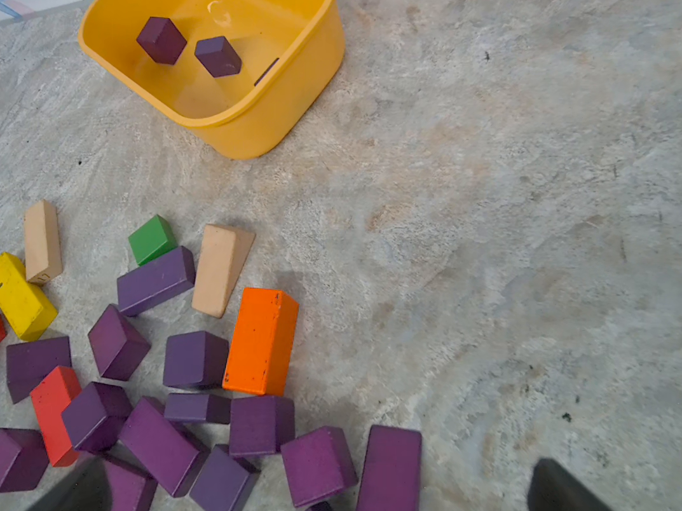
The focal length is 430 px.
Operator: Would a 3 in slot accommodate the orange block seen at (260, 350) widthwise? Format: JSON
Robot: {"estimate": true}
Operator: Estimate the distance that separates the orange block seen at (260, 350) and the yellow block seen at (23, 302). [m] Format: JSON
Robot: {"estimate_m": 0.252}
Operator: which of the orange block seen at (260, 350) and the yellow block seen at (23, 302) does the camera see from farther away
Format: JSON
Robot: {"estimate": "yellow block"}
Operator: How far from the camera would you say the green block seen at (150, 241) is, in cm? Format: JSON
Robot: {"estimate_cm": 36.0}
